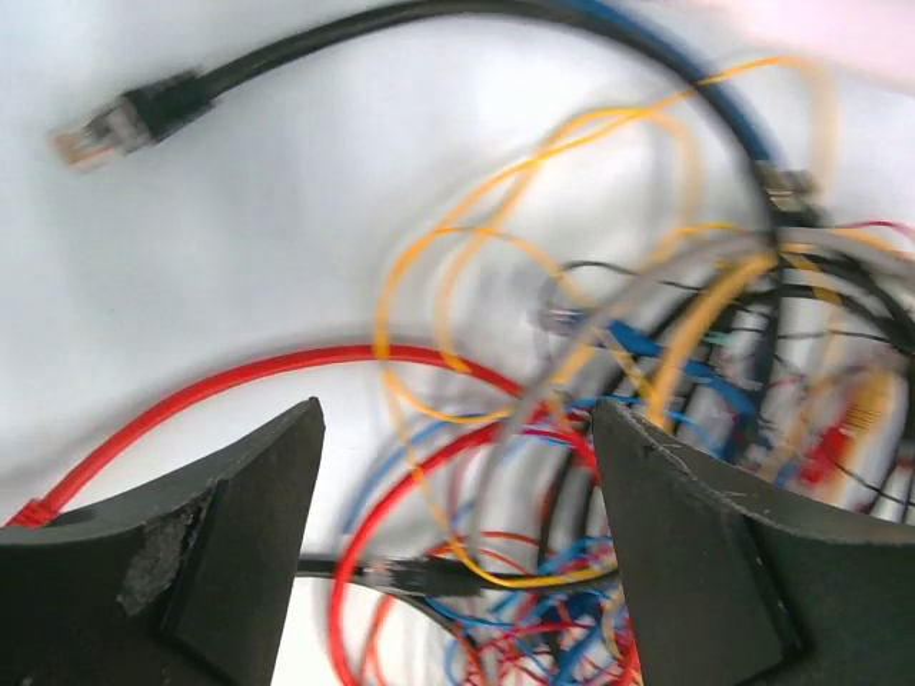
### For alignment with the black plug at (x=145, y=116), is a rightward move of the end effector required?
no

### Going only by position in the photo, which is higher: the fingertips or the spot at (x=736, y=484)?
the fingertips

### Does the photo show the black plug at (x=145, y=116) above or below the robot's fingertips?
above

